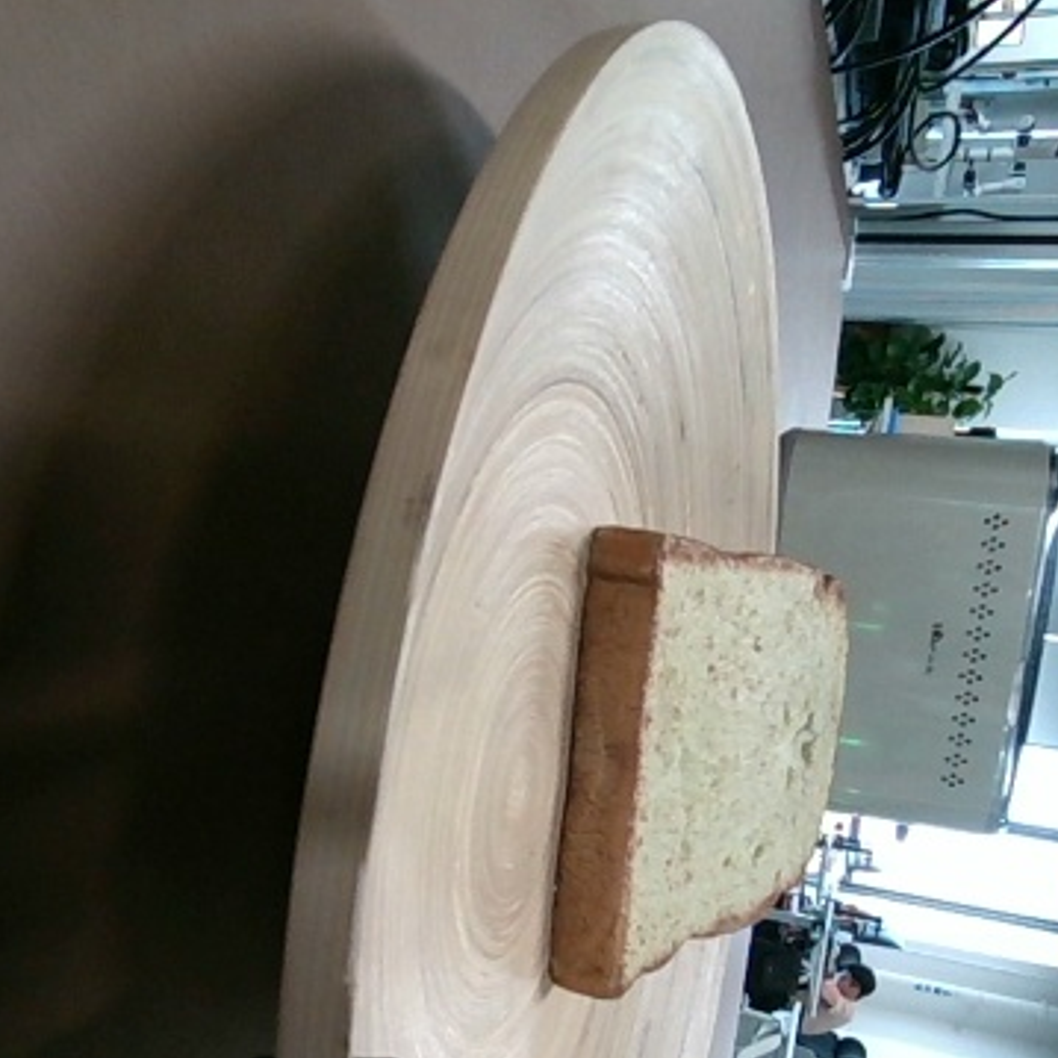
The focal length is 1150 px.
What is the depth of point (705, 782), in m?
0.294
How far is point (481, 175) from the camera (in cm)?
14.5
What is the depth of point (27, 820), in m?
0.133
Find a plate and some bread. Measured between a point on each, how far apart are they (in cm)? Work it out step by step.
Plate: pixel (540, 419), depth ≈ 21.7 cm
Bread: pixel (696, 752), depth ≈ 28.8 cm
Gap across the image ≈ 8.3 cm
Depth gap = 28.8 - 21.7 = 7.1 cm
Total distance = √(gap across the image² + depth gap²) = √(8.3² + 7.1²) = 10.9 cm
